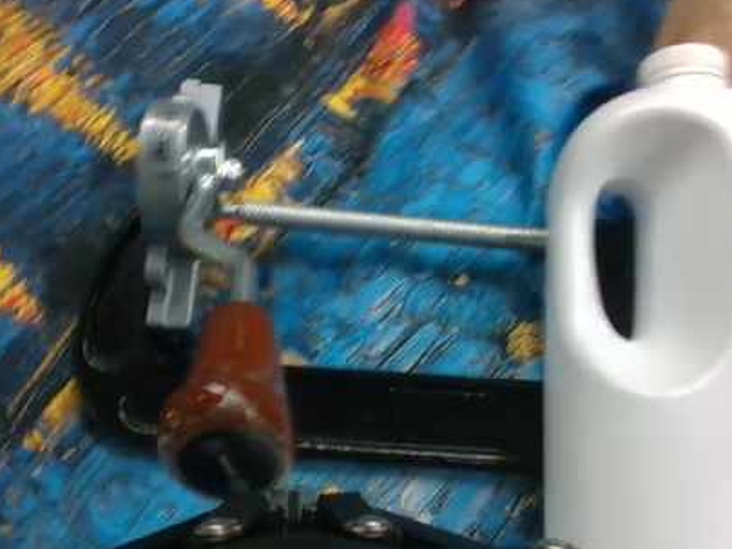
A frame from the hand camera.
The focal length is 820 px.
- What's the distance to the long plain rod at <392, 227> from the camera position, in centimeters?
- 43.8 centimeters
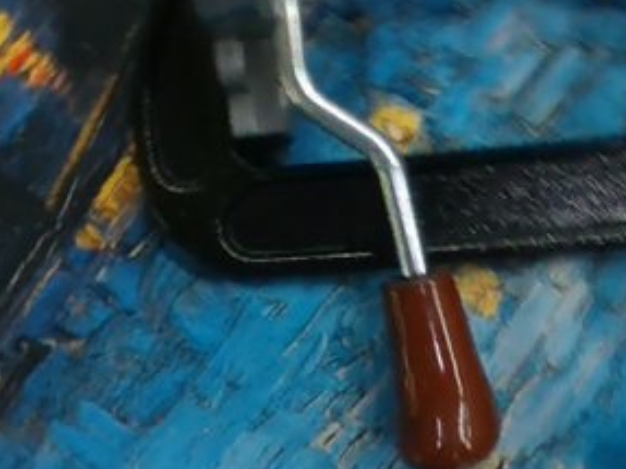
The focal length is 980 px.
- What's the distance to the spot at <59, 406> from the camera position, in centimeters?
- 40.7 centimeters
